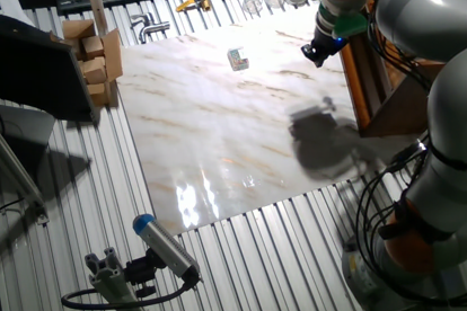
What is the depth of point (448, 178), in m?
0.857
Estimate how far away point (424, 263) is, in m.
0.956
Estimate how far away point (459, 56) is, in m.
0.747
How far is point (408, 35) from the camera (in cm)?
84.6
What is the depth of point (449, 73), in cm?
73.7
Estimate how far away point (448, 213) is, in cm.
89.1
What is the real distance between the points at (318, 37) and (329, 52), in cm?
7.9
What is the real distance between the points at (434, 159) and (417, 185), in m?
0.082
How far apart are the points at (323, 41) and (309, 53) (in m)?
0.056
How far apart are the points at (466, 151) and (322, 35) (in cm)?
51.4
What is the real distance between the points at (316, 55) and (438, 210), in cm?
53.2
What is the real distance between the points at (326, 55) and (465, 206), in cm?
55.4
